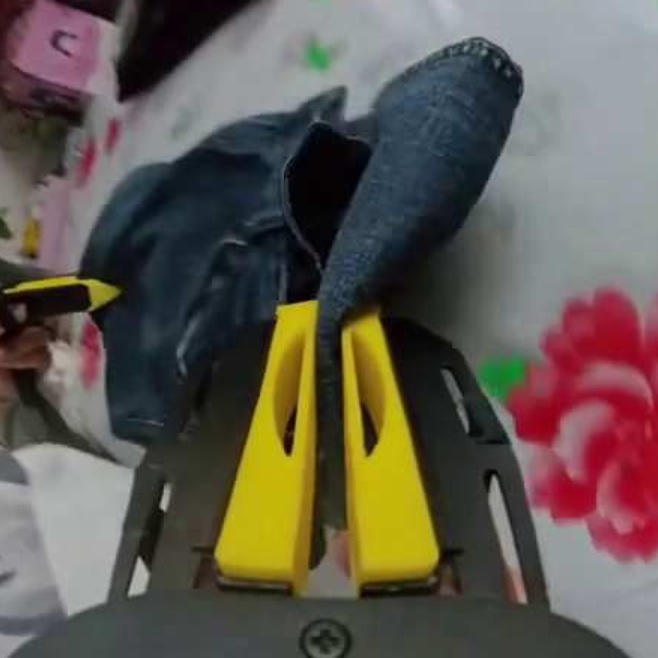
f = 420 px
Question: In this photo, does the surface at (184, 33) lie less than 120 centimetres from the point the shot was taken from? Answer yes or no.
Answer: yes

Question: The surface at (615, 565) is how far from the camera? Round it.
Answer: approximately 19 centimetres

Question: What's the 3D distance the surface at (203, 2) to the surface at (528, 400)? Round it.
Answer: approximately 66 centimetres

